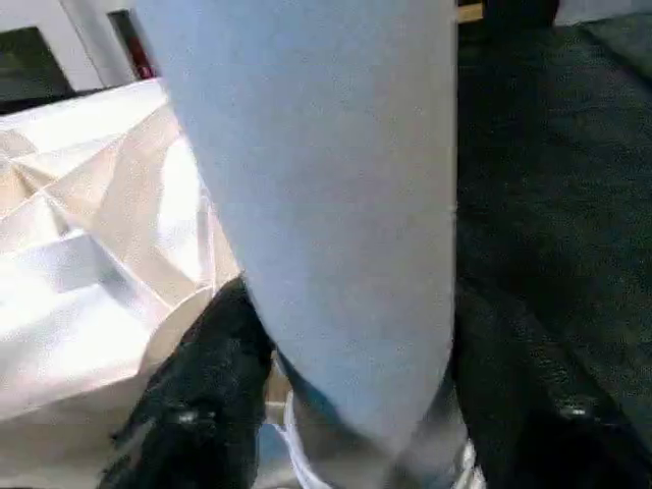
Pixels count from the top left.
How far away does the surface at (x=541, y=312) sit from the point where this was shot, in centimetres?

23.6

